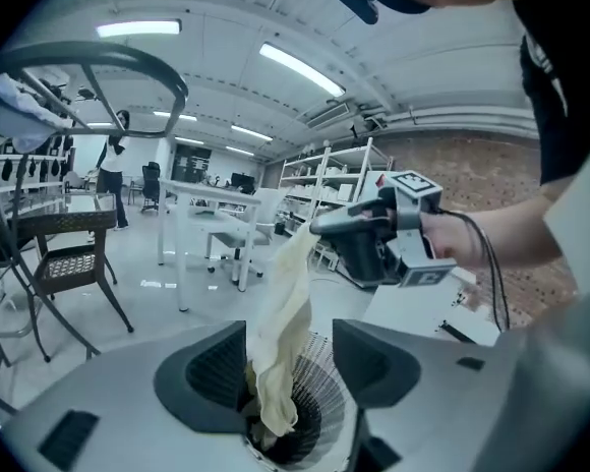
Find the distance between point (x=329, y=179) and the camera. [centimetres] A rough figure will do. About 278 cm.
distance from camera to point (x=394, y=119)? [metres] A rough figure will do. Looks like 1.83 m.
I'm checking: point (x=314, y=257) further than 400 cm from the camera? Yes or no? no
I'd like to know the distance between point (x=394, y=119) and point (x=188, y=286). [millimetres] 3350 mm or so.
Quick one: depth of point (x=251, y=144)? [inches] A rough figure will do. 197 in, roughly.
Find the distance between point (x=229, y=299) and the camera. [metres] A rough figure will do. About 1.07 m from the camera.
